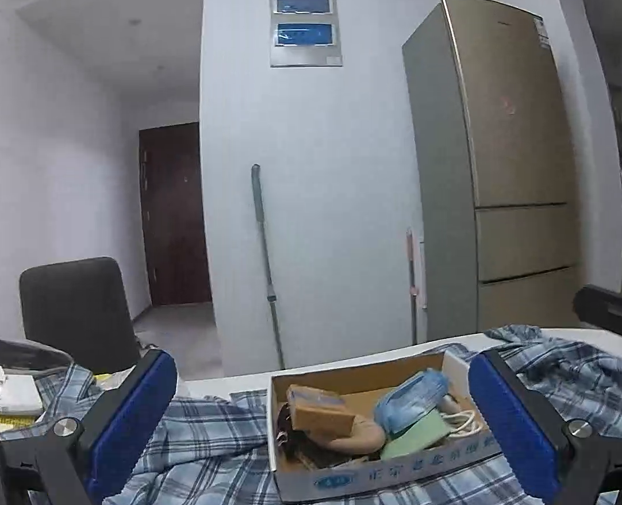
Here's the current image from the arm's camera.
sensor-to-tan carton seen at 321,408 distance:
28 centimetres.
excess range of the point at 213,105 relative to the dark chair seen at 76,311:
53 centimetres.
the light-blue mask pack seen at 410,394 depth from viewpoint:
32 centimetres.
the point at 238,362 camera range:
150 centimetres.
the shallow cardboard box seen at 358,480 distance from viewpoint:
25 centimetres.
